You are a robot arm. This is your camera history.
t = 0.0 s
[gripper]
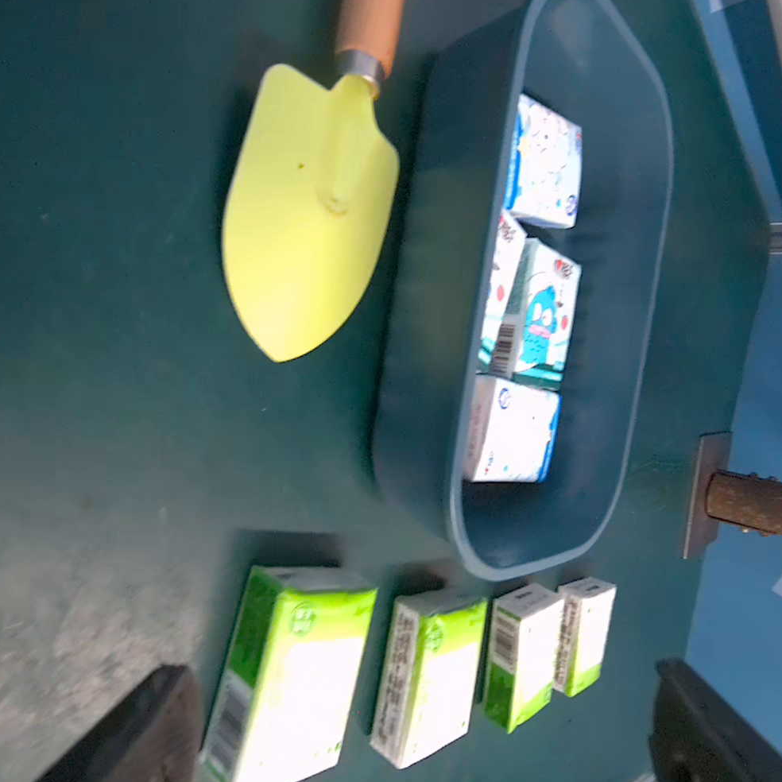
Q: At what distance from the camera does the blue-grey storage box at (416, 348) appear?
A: 22.6 cm
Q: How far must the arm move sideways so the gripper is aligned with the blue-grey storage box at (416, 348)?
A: 0.4 cm left
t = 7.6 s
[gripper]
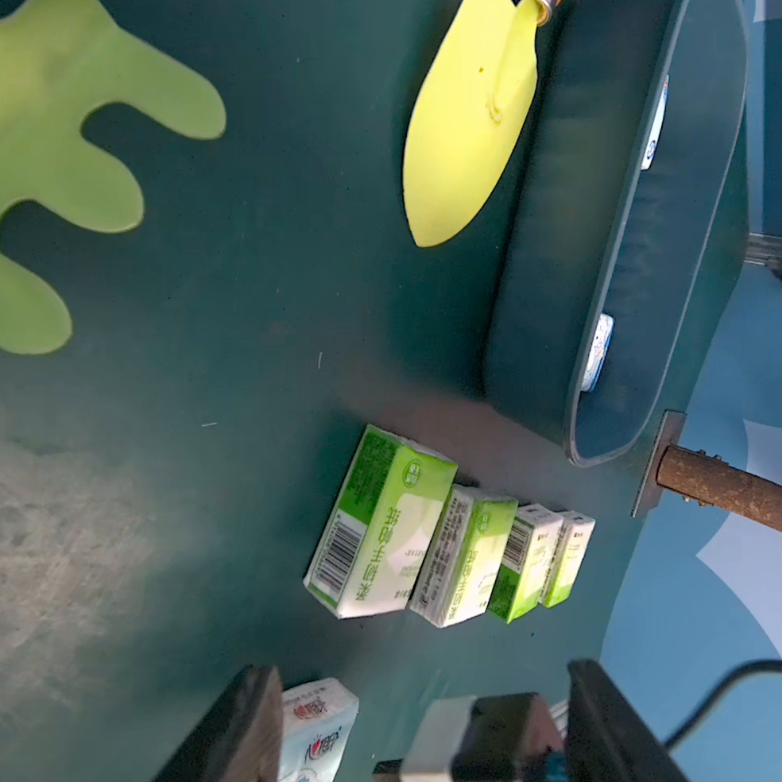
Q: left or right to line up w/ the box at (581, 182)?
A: right
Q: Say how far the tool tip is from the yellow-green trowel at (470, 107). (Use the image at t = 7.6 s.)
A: 19.9 cm
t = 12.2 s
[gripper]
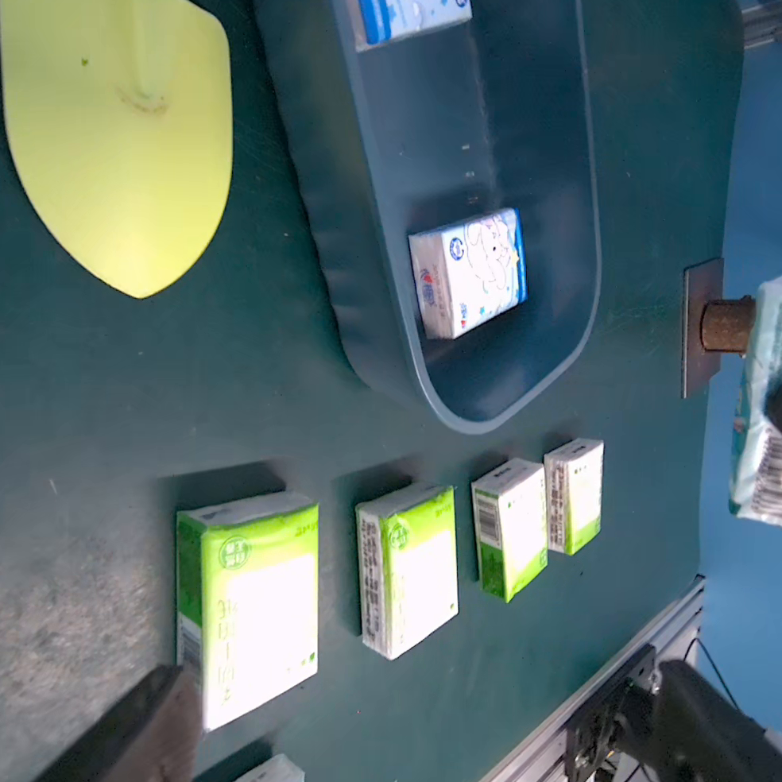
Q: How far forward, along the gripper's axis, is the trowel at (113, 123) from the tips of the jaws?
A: 12.7 cm
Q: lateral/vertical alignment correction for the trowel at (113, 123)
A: 10.3 cm left, 7.4 cm up
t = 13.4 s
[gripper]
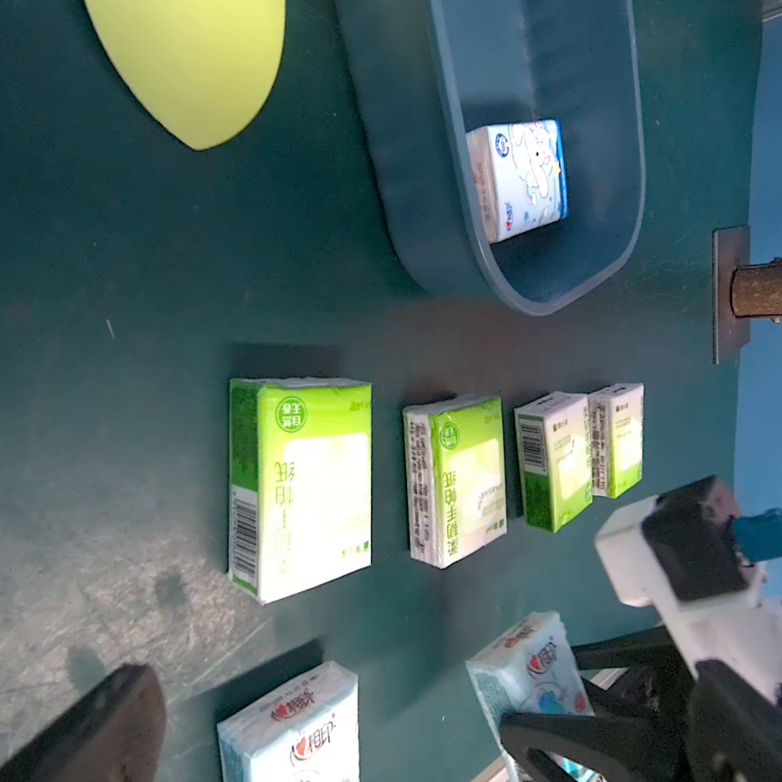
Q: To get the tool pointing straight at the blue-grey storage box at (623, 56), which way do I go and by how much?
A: 10.5 cm right, 9.5 cm up
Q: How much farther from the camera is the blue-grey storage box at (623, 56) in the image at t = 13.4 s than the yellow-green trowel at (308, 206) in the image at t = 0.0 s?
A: 7.8 cm
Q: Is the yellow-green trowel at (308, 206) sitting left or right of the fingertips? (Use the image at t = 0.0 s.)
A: left
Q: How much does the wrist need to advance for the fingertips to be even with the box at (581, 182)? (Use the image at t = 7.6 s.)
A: 20.1 cm
